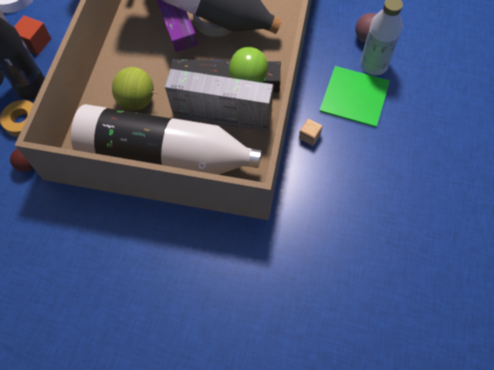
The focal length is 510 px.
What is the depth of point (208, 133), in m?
0.83
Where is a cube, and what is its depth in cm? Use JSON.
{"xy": [33, 34], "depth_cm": 98.4}
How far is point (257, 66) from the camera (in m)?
0.87
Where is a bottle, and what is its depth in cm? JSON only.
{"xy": [382, 38], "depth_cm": 89.8}
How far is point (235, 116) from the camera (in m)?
0.91
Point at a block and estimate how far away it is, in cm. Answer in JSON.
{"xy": [310, 132], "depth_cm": 89.9}
